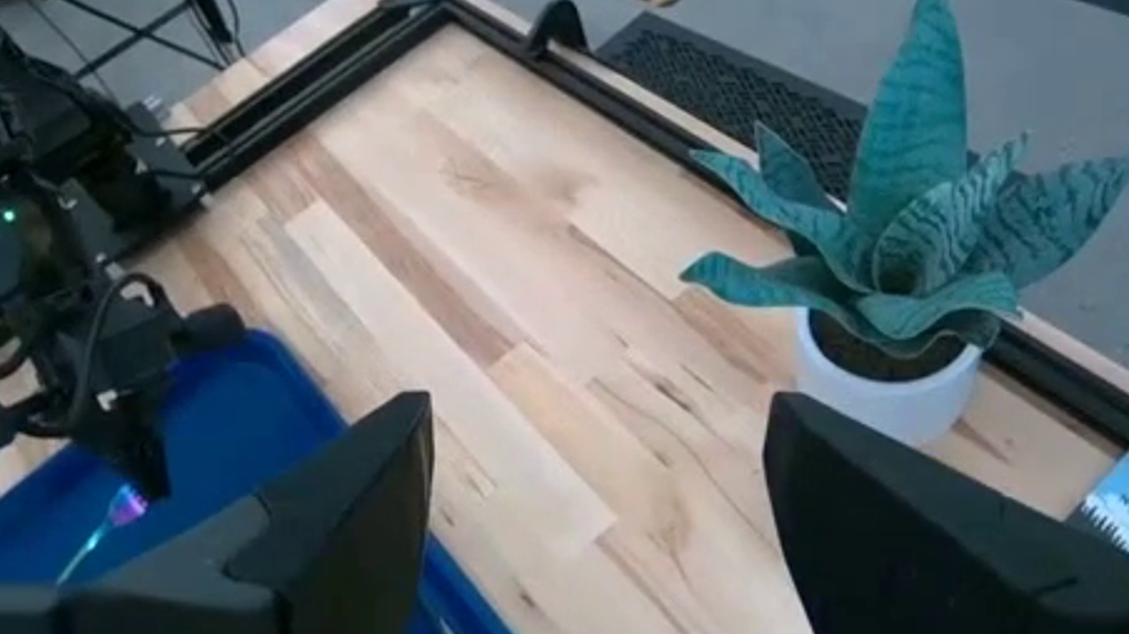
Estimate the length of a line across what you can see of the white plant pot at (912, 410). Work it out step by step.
Real span: about 9.3 cm
Opposite edges: (798, 363), (966, 400)
Span in the image = sqrt((966 - 798)^2 + (400 - 363)^2) = 172 px
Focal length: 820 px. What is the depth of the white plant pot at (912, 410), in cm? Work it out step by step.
Distance = focal length * real span / span in the image = 820 * 9.3 / 172 = 44.3 cm
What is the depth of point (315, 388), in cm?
59.9
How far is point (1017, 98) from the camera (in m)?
1.760
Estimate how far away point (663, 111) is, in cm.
69.8
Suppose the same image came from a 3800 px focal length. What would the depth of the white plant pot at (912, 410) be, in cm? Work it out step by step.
Distance = focal length * real span / span in the image = 3800 * 9.3 / 172 = 205.5 cm
